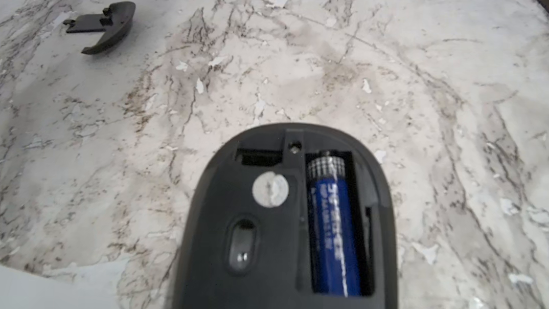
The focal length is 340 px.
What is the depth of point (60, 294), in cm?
11.7
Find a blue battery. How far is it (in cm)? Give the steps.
Position in the image: (333, 234)
Opposite edges: (309, 227), (352, 223)
Span in the image = √((352 − 309)² + (227 − 223)²) = 43 px
True span ≈ 1.2 cm
Depth = focal length × true span / span in the image = 340 × 1.2 / 43 = 9.5 cm
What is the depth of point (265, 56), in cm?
19.2
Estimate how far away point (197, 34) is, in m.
0.21
